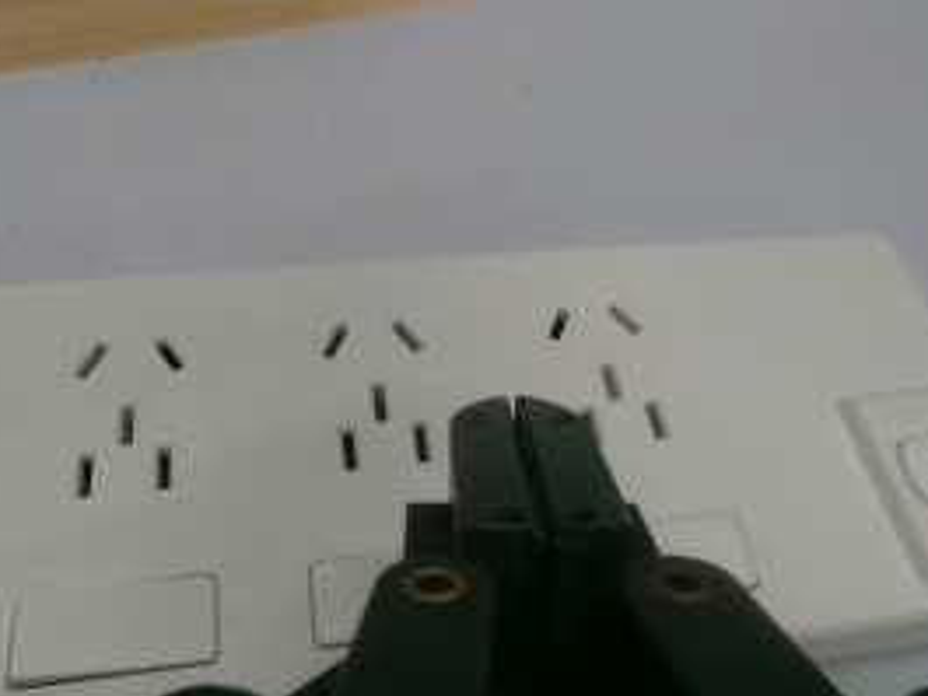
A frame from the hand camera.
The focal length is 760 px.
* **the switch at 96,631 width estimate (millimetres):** 14
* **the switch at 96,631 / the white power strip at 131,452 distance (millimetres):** 30
